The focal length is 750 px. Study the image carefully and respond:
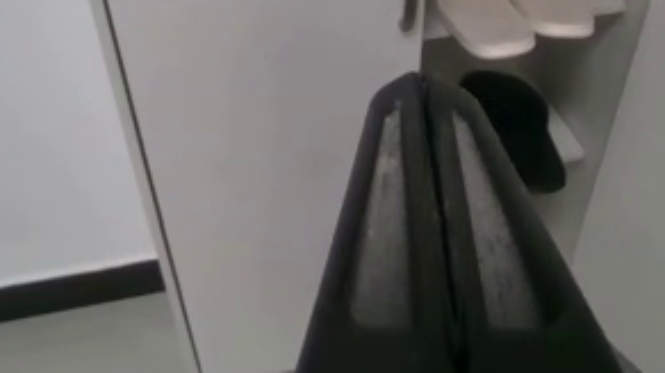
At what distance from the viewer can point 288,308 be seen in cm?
81.1

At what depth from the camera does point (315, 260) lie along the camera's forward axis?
76.2cm

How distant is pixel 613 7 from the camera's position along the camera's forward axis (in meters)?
0.707

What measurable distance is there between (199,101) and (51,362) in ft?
2.151

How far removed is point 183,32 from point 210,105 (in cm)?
7.1

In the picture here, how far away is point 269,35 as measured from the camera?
1.819 feet

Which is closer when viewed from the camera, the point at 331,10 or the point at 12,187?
the point at 331,10

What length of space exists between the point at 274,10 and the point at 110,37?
0.382 ft

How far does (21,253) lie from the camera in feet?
3.435

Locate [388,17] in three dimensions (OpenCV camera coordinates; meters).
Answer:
(0.044, -0.133, 0.572)

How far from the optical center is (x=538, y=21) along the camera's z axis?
0.662m

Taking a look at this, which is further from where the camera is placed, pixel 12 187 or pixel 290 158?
pixel 12 187

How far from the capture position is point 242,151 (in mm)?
630

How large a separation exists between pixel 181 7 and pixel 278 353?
0.476 metres

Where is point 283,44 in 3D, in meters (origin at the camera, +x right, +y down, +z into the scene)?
(-0.037, -0.109, 0.563)

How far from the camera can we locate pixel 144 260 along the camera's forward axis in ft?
3.621

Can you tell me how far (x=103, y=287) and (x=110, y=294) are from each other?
17mm

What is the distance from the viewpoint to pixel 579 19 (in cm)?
66.7

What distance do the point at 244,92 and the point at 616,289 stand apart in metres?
0.572

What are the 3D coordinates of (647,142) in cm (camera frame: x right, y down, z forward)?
(33.1, -4.7, 76.4)
